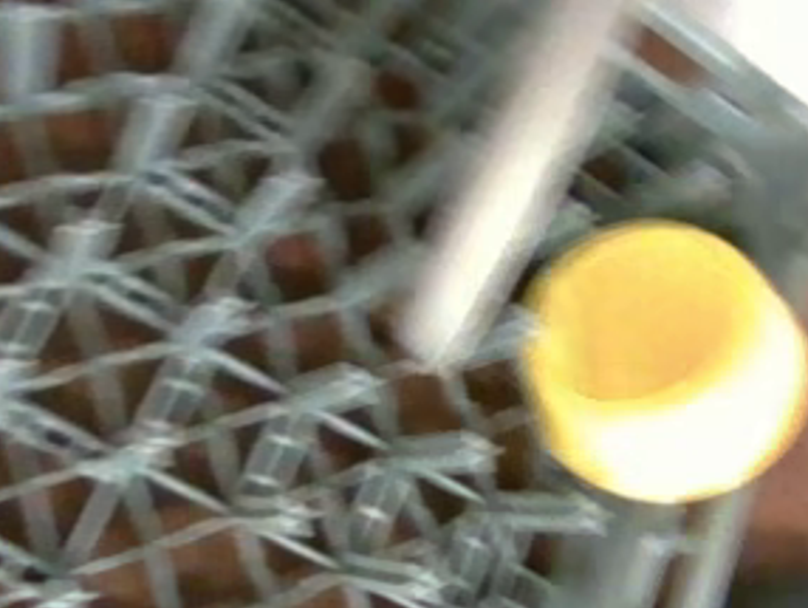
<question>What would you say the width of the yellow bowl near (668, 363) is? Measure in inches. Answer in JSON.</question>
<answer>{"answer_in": 4.2}</answer>
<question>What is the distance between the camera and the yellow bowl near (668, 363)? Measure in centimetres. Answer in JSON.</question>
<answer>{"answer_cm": 35.5}</answer>
